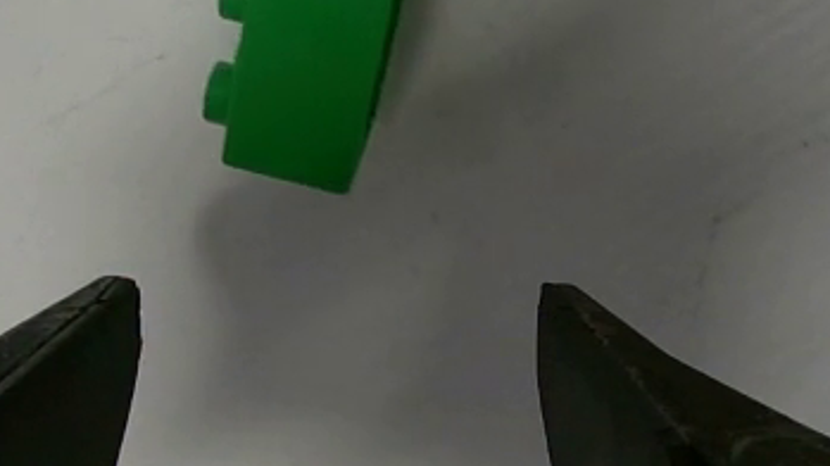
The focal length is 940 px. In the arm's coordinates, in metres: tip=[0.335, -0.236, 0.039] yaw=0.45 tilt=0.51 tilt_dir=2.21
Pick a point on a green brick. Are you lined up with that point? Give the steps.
Green brick: pixel (317, 53)
Spot straight below the gripper: (352, 239)
Gap right in the image ≈ -0.001 m
Gap up in the image ≈ 0.042 m
Image right, in the arm's axes = (cos(yaw), sin(yaw)) = (cos(0.45), sin(0.45)) = (0.900, 0.435)
Image up, in the arm's axes = (-sin(yaw), cos(yaw)) = (-0.435, 0.900)
Move = gap right × image right + gap up × image up = -0.001 × (0.900, 0.435) + 0.042 × (-0.435, 0.900) = (-0.019, 0.037) m
Target = tip + move = (0.335, -0.236) + (-0.019, 0.037) = (0.316, -0.199) m
Length of the move = √((-0.019)² + 0.037²) = 0.042 m
Lined up (within 0.02 m)? 0.042 ≥ 0.02, so no
